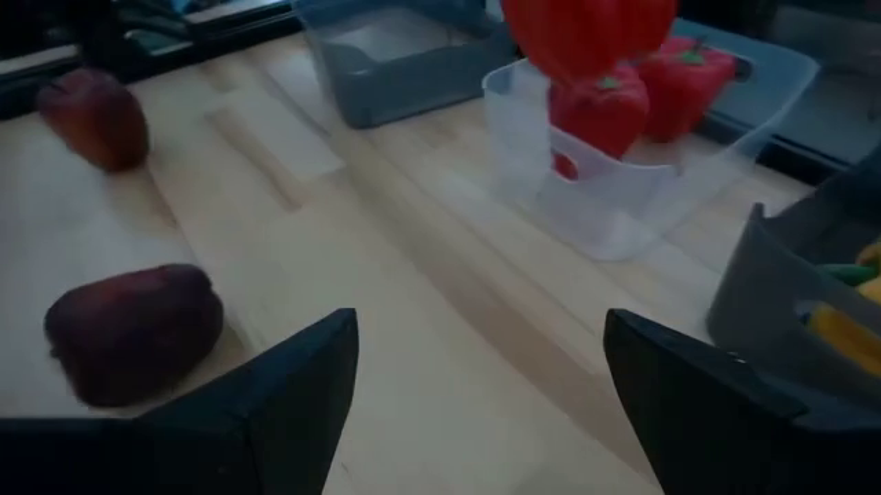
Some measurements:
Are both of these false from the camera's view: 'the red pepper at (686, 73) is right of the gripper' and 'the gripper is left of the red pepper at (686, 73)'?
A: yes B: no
B
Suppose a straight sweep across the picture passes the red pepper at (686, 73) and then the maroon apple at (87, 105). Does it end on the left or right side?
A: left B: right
A
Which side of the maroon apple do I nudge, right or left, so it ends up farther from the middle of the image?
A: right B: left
A
